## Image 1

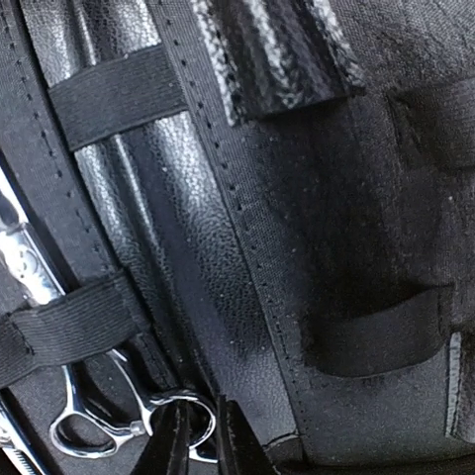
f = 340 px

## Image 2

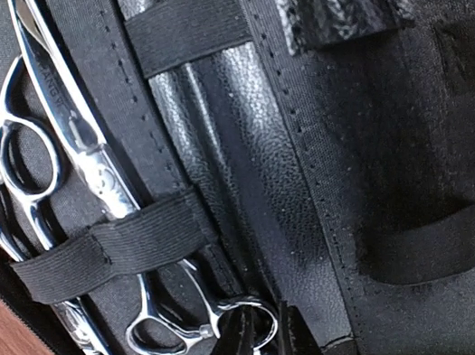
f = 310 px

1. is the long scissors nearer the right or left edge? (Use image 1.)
left
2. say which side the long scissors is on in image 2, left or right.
left
